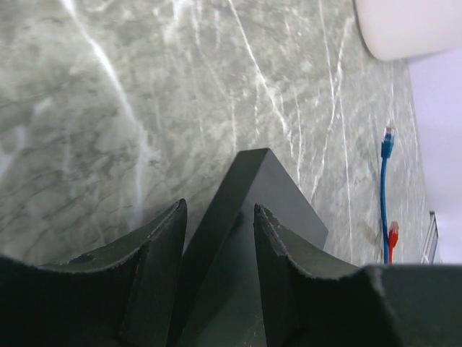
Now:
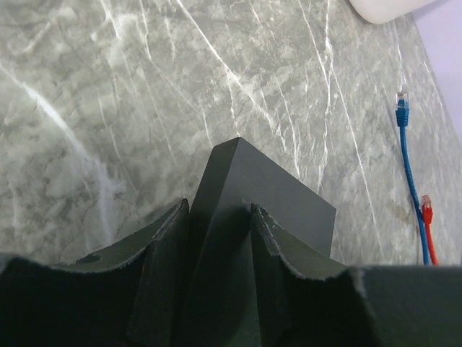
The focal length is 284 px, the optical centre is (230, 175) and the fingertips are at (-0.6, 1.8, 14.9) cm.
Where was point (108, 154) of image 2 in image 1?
[151, 123]
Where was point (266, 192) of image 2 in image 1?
[272, 193]
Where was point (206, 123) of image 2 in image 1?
[234, 114]
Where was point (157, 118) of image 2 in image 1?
[195, 100]
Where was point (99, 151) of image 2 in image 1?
[143, 118]
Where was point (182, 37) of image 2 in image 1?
[226, 31]
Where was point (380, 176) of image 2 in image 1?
[361, 196]
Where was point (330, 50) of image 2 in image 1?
[340, 74]
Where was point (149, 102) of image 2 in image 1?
[191, 83]
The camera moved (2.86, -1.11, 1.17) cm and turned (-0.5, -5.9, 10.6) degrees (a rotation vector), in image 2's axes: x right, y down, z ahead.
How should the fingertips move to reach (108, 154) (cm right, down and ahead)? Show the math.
In image 1: (151, 123)
Lens distortion: small
Corrected for the turn = (151, 123) rotated by (0.5, 5.9, -10.6) degrees = (173, 134)
Shift in x = 173 - 108 = 65 px
Pixels from centre = 173 - 230 = -57 px
Depth = (focal length * move right - pixels from centre * move ahead) / shift = (284 * 2.86 - (-57) * 1.17) / 65 = (812.24 - (-66.69)) / 65 = 878.93 / 65 = 13.5 cm
Right of the camera = (x - centre x) * depth / focal length = (108 - 230) * 13.5 / 284 = -5.8 cm
Down from the camera = (y - centre y) * depth / focal length = (154 - 175) * 13.5 / 284 = -1.0 cm
From the fingertips = (right, down, depth) - fingertips = (-5.8, -1.0, 13.5) - (-0.6, 1.8, 14.9) = (-5.2, -2.8, -1.4) cm
Would the fingertips close on that exact spot? no
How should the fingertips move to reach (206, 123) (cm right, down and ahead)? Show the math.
In image 1: (234, 114)
Lens distortion: small
Corrected for the turn = (234, 114) rotated by (0.5, 5.9, -10.6) degrees = (252, 109)
Shift in x = 252 - 206 = 46 px
Pixels from centre = 252 - 230 = 22 px
Depth = (focal length * move right - pixels from centre * move ahead) / shift = (284 * 2.86 - 22 * 1.17) / 46 = (812.24 - 25.74) / 46 = 786.5 / 46 = 17.1 cm
Right of the camera = (x - centre x) * depth / focal length = (206 - 230) * 17.1 / 284 = -1.4 cm
Down from the camera = (y - centre y) * depth / focal length = (123 - 175) * 17.1 / 284 = -3.1 cm
From the fingertips = (right, down, depth) - fingertips = (-1.4, -3.1, 17.1) - (-0.6, 1.8, 14.9) = (-0.8, -4.9, 2.2) cm
Would the fingertips close on that exact spot? no
